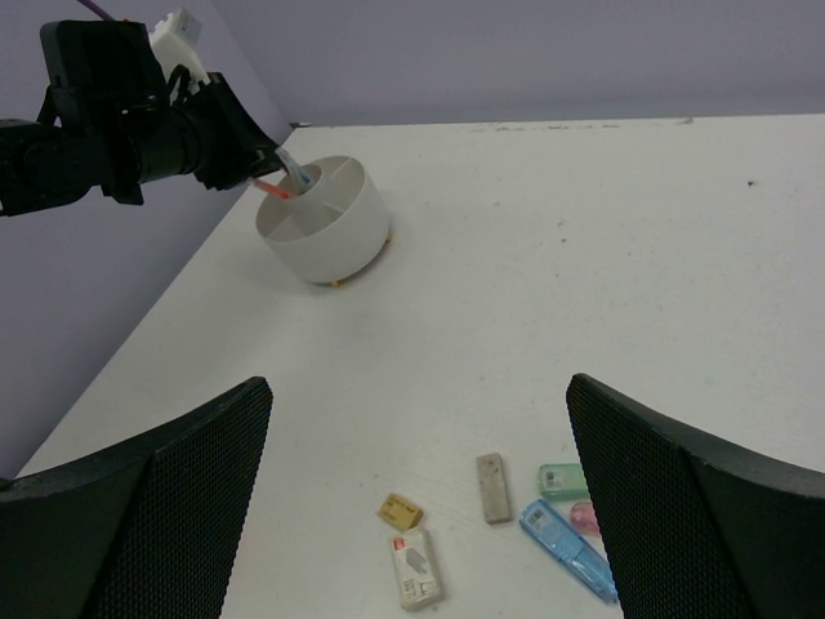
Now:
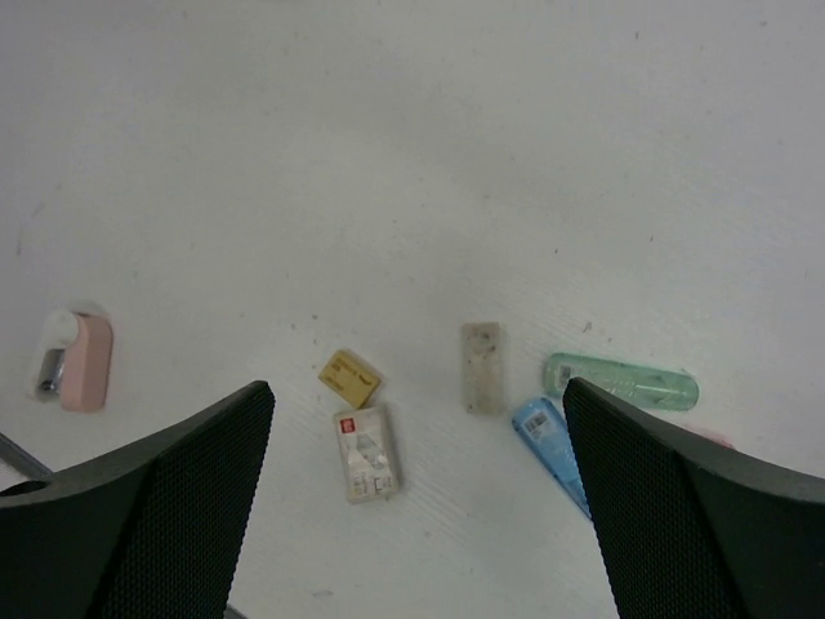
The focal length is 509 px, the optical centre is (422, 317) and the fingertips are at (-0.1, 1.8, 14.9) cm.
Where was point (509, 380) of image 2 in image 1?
[513, 494]
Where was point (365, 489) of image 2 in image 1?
[414, 593]
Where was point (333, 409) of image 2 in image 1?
[389, 540]
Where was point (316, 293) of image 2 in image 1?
[376, 460]
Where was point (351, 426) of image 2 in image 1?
[401, 543]
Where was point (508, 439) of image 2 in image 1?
[519, 538]
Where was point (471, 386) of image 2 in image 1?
[485, 499]
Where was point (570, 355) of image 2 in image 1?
[552, 464]
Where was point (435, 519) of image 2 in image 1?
out of view
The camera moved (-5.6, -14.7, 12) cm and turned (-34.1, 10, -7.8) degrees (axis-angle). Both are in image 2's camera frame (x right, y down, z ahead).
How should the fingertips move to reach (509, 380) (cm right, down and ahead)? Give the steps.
Match in image 1: (513, 494)
Lens distortion: small
Corrected for the turn = (513, 494) rotated by (34.1, -10, 7.8) degrees = (417, 185)
Shift in y = 185 − 380 = -195 px
Pixels from centre = 185 − 317 = -132 px
Depth = (focal length × move down − pixels from centre × move ahead) ÷ shift = (509 × (-14.7) − (-132) × 12) ÷ (-195) = (-7482.3 − (-1584)) ÷ (-195) = -5898.3 ÷ (-195) = 30.2 cm
Right of the camera = (x − centre x) × depth ÷ focal length = (509 − 422) × 30.2 ÷ 509 = 5.2 cm
Down from the camera = (y − centre y) × depth ÷ focal length = (380 − 317) × 30.2 ÷ 509 = 3.7 cm
From the fingertips = (right, down, depth) − fingertips = (5.2, 3.7, 30.2) − (-0.1, 1.8, 14.9) = (5.3, 1.9, 15.3) cm
Between the fingers? no
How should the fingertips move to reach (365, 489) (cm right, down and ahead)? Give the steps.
Match in image 1: (414, 593)
Lens distortion: small
Corrected for the turn = (414, 593) rotated by (34.1, -10, 7.8) degrees = (314, 260)
Shift in y = 260 − 489 = -229 px
Pixels from centre = 260 − 317 = -57 px
Depth = (focal length × move down − pixels from centre × move ahead) ÷ shift = (509 × (-14.7) − (-57) × 12) ÷ (-229) = (-7482.3 − (-684)) ÷ (-229) = -6798.3 ÷ (-229) = 29.7 cm
Right of the camera = (x − centre x) × depth ÷ focal length = (365 − 422) × 29.7 ÷ 509 = -3.3 cm
Down from the camera = (y − centre y) × depth ÷ focal length = (489 − 317) × 29.7 ÷ 509 = 10.0 cm
From the fingertips = (right, down, depth) − fingertips = (-3.3, 10.0, 29.7) − (-0.1, 1.8, 14.9) = (-3.2, 8.2, 14.8) cm
Between the fingers? no
